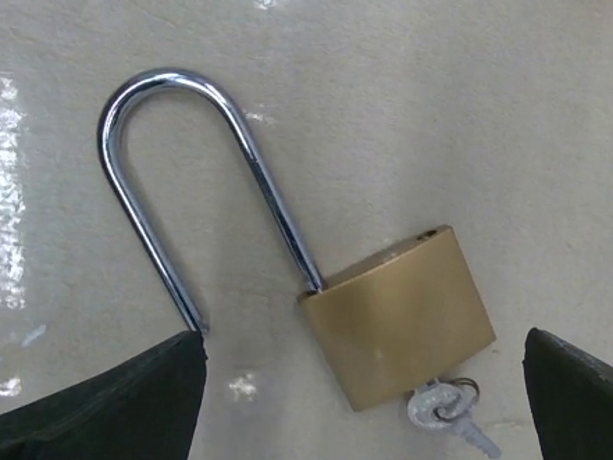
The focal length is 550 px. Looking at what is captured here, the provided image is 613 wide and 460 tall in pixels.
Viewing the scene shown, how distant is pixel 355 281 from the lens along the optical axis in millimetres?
173

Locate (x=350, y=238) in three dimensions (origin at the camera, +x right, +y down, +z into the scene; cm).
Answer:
(1.5, 0.3, 18.8)

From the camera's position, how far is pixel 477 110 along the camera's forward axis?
18.7cm

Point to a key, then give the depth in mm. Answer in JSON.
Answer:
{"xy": [453, 414], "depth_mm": 192}

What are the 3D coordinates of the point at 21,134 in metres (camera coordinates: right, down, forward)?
(-0.083, -0.028, 0.172)

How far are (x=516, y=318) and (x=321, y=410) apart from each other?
0.266ft

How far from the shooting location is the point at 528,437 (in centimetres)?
20.7

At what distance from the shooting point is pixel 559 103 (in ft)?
0.625

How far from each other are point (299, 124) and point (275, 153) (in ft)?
0.040

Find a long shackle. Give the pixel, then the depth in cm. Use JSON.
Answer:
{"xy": [116, 168], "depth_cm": 17.4}

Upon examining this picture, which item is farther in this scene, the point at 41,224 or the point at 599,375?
the point at 41,224

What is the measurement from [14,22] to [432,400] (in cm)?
17.6

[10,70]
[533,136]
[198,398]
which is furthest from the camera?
[533,136]

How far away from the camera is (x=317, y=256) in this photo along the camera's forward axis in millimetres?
187

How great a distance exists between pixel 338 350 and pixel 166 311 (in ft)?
0.190

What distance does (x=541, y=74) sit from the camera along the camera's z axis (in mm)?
188

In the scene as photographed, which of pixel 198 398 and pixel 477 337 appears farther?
pixel 477 337

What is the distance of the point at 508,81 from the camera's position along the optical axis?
0.614 ft

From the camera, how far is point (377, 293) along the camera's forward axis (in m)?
0.175
